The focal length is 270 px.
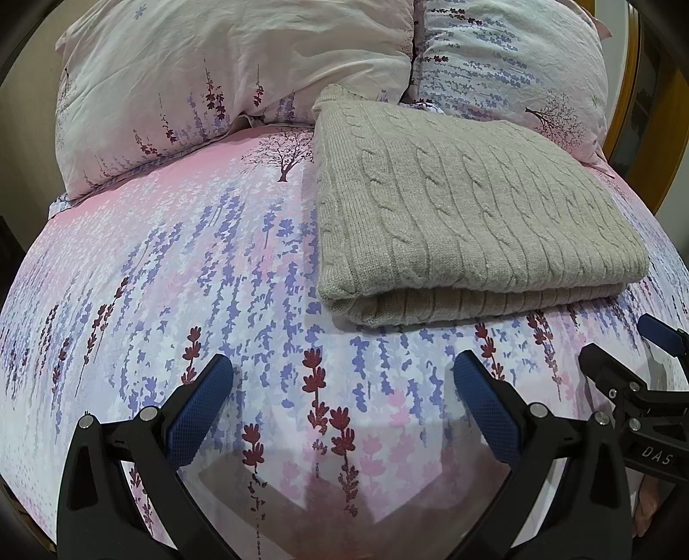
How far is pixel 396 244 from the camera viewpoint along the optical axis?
9.7 centimetres

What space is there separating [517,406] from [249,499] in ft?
0.332

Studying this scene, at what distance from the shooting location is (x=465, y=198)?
117mm

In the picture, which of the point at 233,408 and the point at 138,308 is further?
the point at 138,308

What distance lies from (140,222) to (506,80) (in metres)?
0.448

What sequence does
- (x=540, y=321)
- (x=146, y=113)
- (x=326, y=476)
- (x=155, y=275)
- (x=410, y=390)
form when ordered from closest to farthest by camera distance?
(x=326, y=476), (x=410, y=390), (x=540, y=321), (x=155, y=275), (x=146, y=113)

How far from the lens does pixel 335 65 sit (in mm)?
212

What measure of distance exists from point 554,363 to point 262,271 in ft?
0.549

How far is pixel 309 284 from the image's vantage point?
0.131 metres

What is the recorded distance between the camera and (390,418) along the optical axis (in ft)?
0.305

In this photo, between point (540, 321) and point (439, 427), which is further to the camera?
point (540, 321)

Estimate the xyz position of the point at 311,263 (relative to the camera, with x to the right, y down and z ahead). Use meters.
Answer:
(-0.017, -0.009, 0.139)

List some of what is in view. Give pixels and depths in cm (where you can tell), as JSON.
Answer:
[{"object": "beige cable-knit sweater", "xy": [465, 215]}, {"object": "floral bed sheet", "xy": [193, 280], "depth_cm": 14.3}]

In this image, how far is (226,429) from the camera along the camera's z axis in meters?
0.089

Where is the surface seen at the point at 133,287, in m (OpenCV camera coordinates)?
(-0.144, 0.005, 0.141)

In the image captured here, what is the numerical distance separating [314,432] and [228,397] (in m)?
0.039

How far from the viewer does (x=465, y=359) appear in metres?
0.095

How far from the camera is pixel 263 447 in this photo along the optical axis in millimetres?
85
